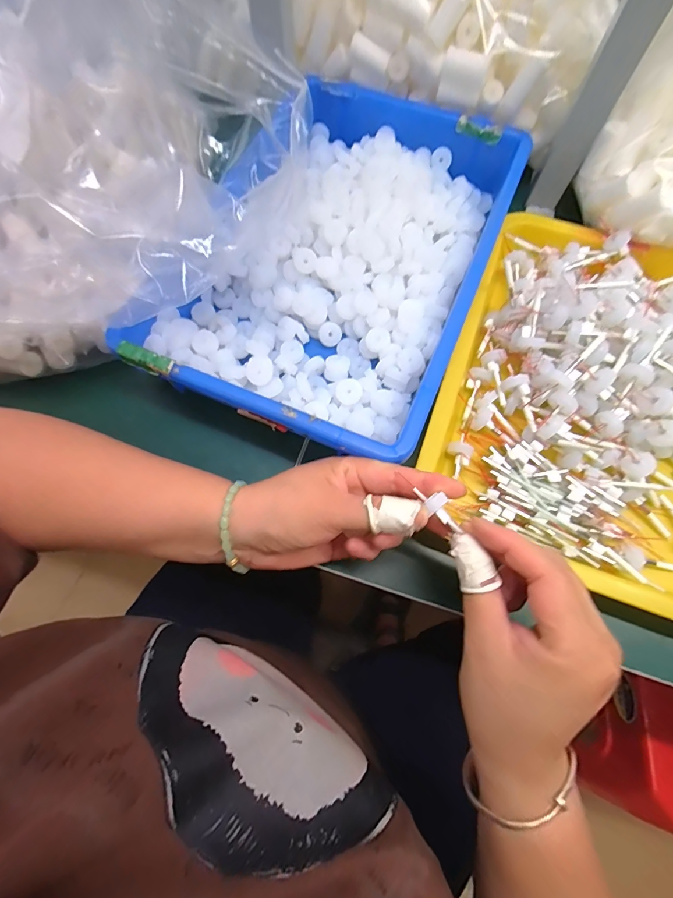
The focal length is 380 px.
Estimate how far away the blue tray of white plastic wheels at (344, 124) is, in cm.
34.7
